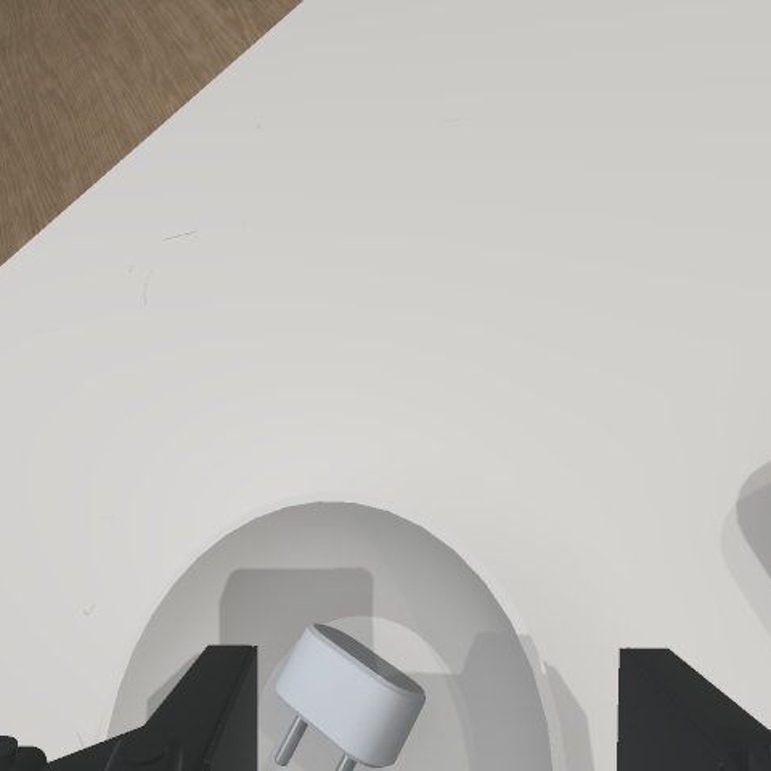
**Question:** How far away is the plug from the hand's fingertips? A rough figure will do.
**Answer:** 10 centimeters

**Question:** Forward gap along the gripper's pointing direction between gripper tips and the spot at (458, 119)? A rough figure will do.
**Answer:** 20 centimeters

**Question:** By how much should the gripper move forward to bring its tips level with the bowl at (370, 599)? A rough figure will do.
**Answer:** 12 centimeters

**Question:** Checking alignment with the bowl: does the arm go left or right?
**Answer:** left

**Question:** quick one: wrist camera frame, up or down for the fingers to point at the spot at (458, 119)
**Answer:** up

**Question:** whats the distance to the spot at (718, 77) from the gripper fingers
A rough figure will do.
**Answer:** 25 centimeters

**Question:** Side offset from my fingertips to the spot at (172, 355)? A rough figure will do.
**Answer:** left: 10 centimeters

